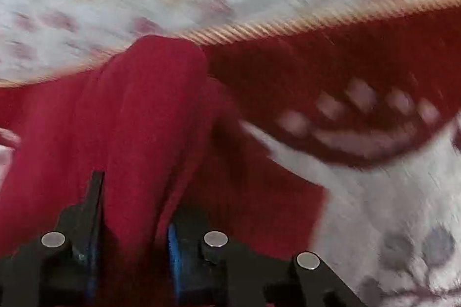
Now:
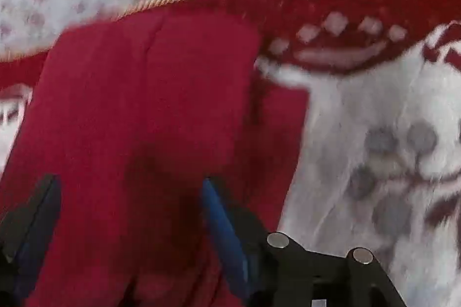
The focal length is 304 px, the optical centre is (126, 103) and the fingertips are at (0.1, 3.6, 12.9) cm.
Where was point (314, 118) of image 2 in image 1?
[327, 220]
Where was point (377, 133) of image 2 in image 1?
[393, 239]
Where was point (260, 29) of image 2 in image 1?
[274, 94]
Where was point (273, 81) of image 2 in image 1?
[286, 167]
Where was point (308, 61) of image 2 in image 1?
[329, 147]
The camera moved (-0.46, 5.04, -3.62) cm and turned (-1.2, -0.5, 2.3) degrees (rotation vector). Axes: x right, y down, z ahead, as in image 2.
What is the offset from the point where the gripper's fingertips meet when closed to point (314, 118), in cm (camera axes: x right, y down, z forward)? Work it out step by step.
Match in image 1: (327, 220)
Lens distortion: too large to triangulate
Depth ≈ 17.7 cm
Right of the camera ≈ 12.7 cm
Down from the camera ≈ 1.0 cm
From the fingertips = (right, down, depth) - fingertips = (12.7, 1.0, 17.7) - (0.1, 3.6, 12.9) = (12.6, -2.6, 4.8) cm
Between the fingers? no
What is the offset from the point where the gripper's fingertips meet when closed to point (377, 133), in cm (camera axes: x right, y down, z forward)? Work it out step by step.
Match in image 1: (393, 239)
Lens distortion: too large to triangulate
Depth ≈ 14.5 cm
Right of the camera ≈ 16.1 cm
Down from the camera ≈ 1.9 cm
From the fingertips = (right, down, depth) - fingertips = (16.1, 1.9, 14.5) - (0.1, 3.6, 12.9) = (16.0, -1.7, 1.6) cm
Between the fingers? no
